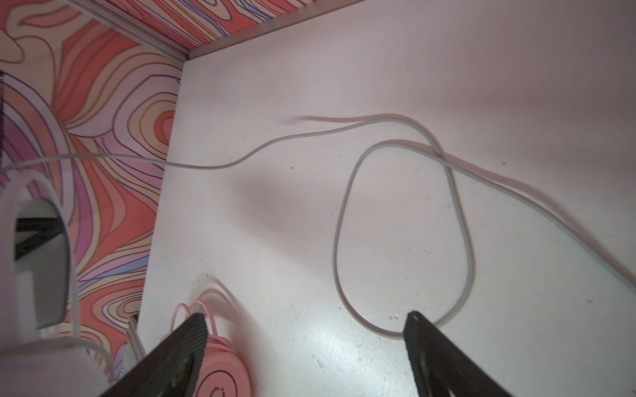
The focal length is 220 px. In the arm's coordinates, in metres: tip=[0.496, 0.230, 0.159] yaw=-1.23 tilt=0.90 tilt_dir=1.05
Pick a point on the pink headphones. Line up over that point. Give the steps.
Pink headphones: at (224, 378)
Spot straight below the gripper: (401, 278)
Error right in the image ≈ -0.222 m
Error up in the image ≈ -0.135 m
Image right, in the arm's axes = (cos(yaw), sin(yaw)) = (cos(-1.23), sin(-1.23)) = (0.334, -0.942)
Image up, in the arm's axes = (-sin(yaw), cos(yaw)) = (0.942, 0.334)
Move = error right × image right + error up × image up = -0.222 × (0.334, -0.942) + (-0.135) × (0.942, 0.334) = (-0.201, 0.164) m
Target = tip + move = (0.496, 0.230) + (-0.201, 0.164) = (0.295, 0.394) m
Distance to move = √((-0.201)² + 0.164²) = 0.259 m
Lined up to begin with (within 0.02 m)? 0.259 ≥ 0.02, so no
